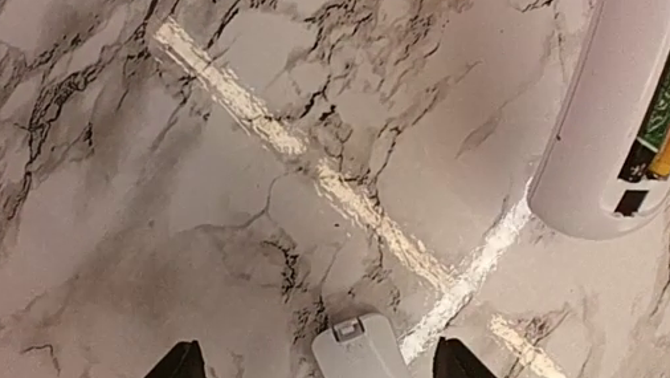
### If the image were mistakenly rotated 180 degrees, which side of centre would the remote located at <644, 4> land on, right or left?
Left

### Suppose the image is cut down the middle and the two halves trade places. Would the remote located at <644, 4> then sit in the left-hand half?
Yes

